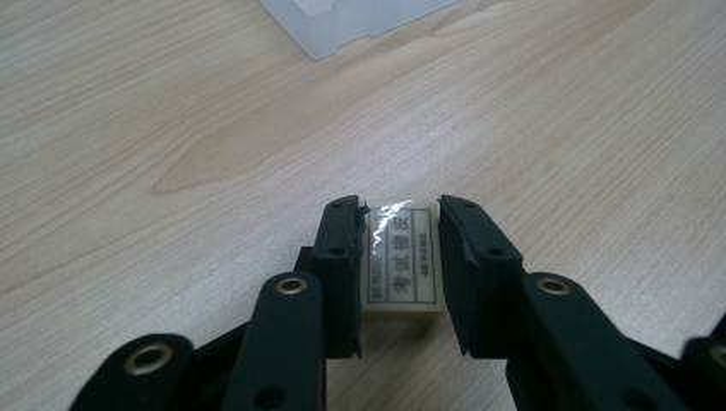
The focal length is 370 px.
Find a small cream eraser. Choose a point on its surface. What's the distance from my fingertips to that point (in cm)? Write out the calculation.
Where the fingertips would meet: at (394, 230), depth: about 11.4 cm
Small cream eraser: at (401, 291), depth: about 8.8 cm
Ahead = object depth - fingertip depth = 8.8 - 11.4 = -2.6 cm
Right of the fingertips: about 0.0 cm
Down from the fingertips: about 1.3 cm
Straight-line distance = sqrt(ahead^2 + right^2 + down^2) = sqrt((-2.6)^2 + 0.0^2 + 1.3^2) = 2.9 cm
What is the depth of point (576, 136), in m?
0.137
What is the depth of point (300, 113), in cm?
13.9
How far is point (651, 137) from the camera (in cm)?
13.7
